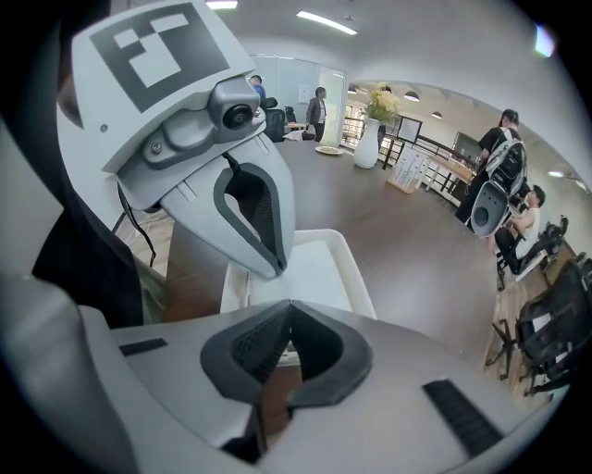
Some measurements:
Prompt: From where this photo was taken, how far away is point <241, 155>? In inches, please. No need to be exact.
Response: Close to 3 inches.

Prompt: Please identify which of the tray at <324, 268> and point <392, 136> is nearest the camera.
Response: I'd say the tray at <324, 268>.

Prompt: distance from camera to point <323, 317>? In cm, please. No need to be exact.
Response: Looks like 8 centimeters.

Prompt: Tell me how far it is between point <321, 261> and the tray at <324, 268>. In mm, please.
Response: I'd say 9 millimeters.

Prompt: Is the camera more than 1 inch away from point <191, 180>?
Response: Yes.

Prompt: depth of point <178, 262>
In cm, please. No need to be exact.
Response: It's roughly 20 centimeters from the lens.

